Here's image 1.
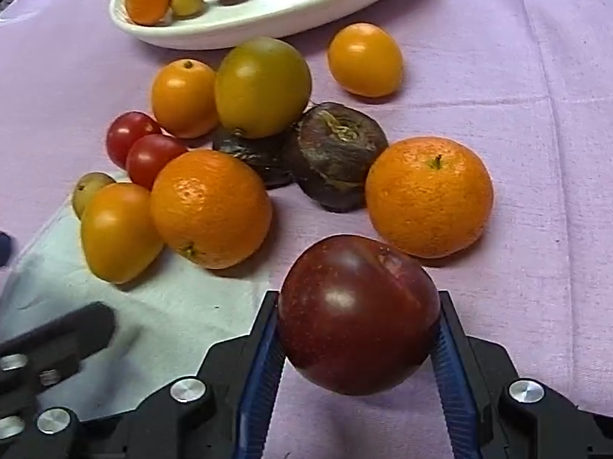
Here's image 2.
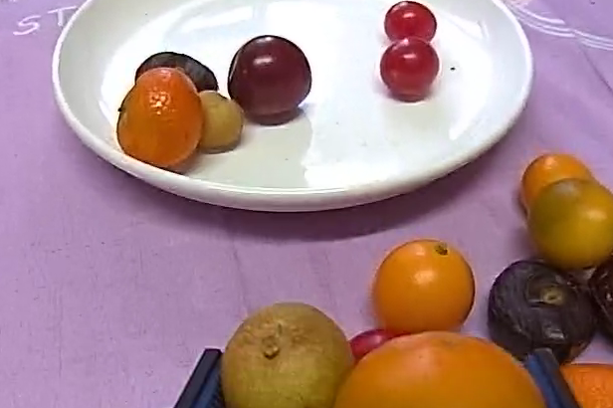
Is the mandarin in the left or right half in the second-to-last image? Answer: Right
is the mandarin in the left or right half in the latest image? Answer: Left
